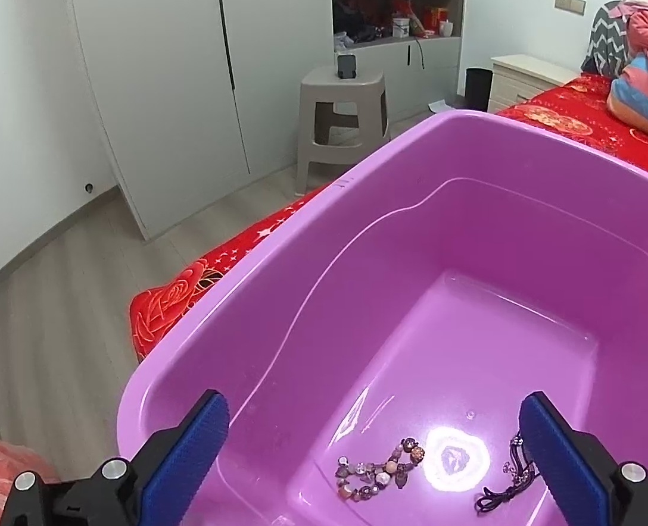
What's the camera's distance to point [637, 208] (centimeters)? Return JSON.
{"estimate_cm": 21.8}

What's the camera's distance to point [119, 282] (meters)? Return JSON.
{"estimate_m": 1.228}

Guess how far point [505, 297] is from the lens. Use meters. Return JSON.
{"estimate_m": 0.355}

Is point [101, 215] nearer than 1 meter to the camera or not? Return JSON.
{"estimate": false}

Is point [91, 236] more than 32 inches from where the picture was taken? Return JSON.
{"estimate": true}

